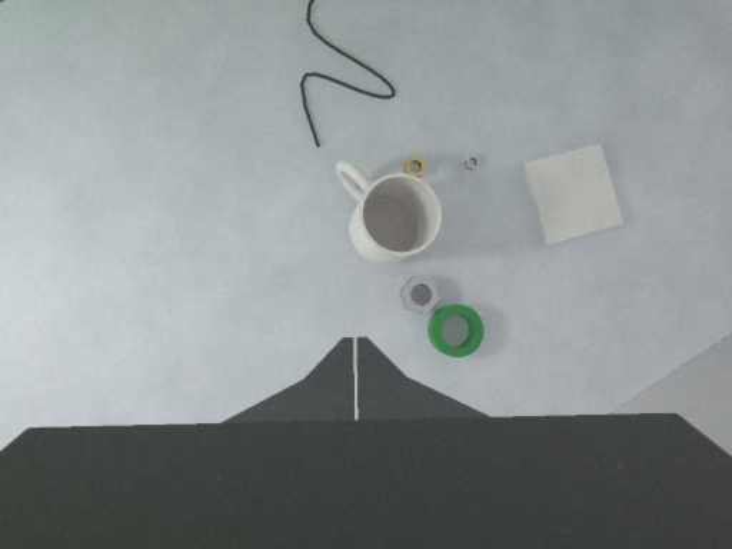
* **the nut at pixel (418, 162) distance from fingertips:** 40.2 cm
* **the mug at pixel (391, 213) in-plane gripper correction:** right by 3.7 cm, then up by 0.7 cm
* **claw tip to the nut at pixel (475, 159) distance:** 42.4 cm
